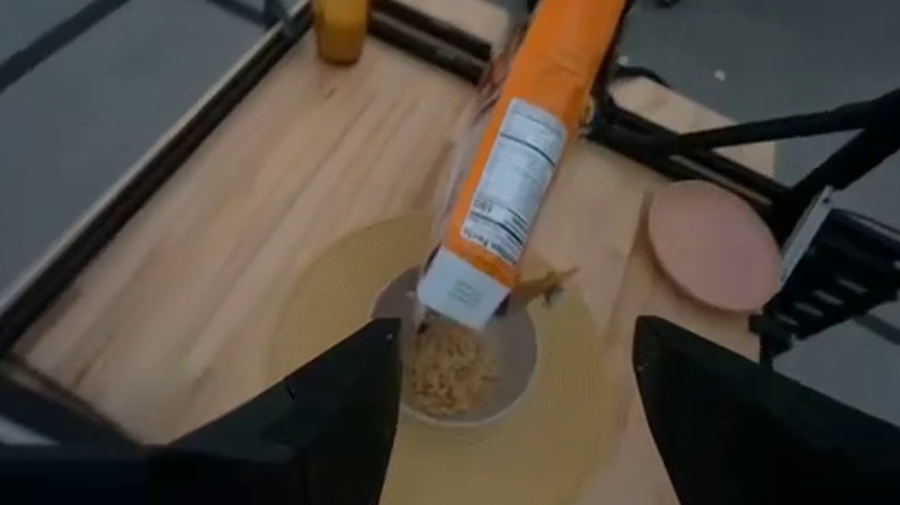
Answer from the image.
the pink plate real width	204mm
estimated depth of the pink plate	779mm
